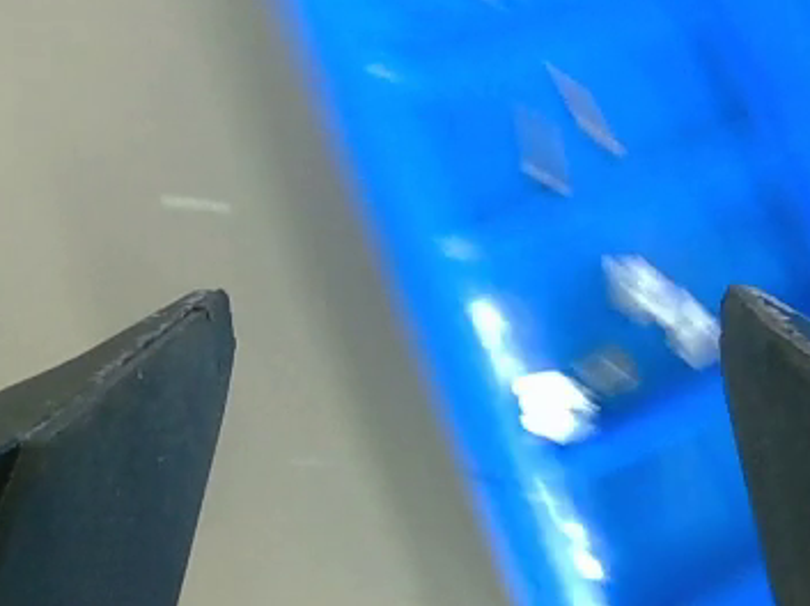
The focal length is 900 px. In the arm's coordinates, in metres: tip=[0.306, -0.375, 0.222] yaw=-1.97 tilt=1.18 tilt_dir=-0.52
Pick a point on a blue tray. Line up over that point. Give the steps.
Blue tray: at (588, 37)
Spot straight below the gripper: (329, 395)
Offset right in the picture ≈ 0.107 m
Offset up in the picture ≈ 0.156 m
Picture right, in the arm's axes = (cos(yaw), sin(yaw)) = (cos(-1.97), sin(-1.97)) = (-0.389, -0.921)
Picture up, in the arm's axes = (-sin(yaw), cos(yaw)) = (0.921, -0.389)
Move = offset right * picture right + offset up * picture up = 0.107 * (-0.389, -0.921) + 0.156 * (0.921, -0.389) = (0.102, -0.159) m
Goal = tip + move = (0.306, -0.375) + (0.102, -0.159) = (0.408, -0.534) m
Length of the move = sqrt(0.102^2 + (-0.159)^2) = 0.189 m
Already lined up (within 0.02 m)? 0.189 >= 0.02, so no
